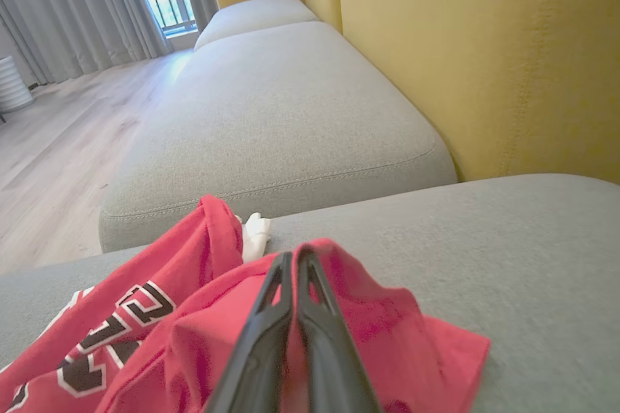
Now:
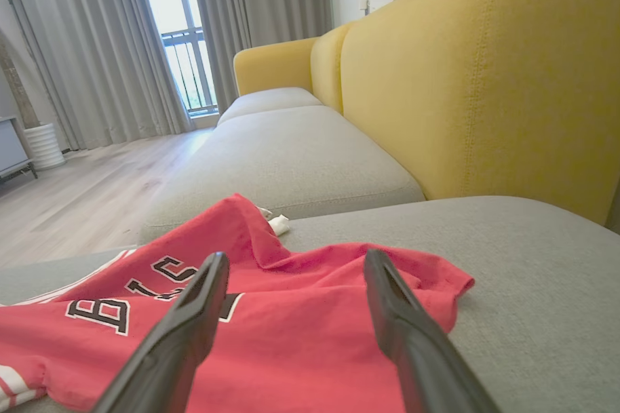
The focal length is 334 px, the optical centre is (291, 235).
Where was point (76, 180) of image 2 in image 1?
[47, 122]
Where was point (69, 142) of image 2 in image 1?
[35, 76]
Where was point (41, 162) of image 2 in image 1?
[7, 102]
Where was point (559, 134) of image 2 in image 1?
out of view
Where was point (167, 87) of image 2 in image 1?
[135, 2]
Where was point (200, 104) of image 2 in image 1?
[175, 20]
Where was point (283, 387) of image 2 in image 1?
out of view
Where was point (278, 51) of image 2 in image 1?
out of view
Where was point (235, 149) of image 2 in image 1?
[212, 95]
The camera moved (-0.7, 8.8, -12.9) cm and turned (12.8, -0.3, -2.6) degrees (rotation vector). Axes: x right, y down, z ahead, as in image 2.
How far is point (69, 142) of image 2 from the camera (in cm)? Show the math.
Match in image 1: (35, 76)
Lens distortion: too large to triangulate
Depth ~ 358.0 cm
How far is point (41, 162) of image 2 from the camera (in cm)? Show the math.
Match in image 1: (7, 102)
Lens distortion: too large to triangulate
Depth ~ 288.1 cm
